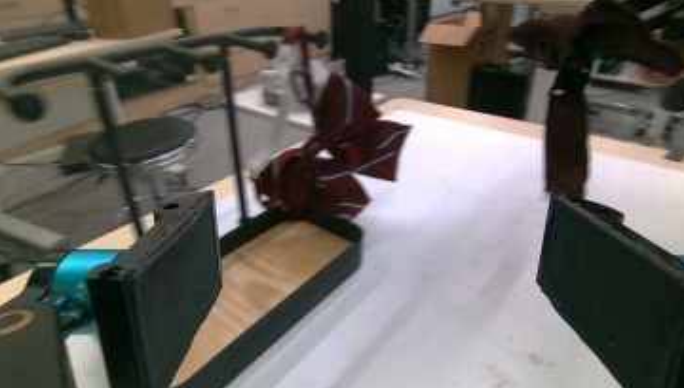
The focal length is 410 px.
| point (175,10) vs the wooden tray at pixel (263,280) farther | point (175,10) |
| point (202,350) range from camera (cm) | 27.6 |
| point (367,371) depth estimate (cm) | 26.9 |
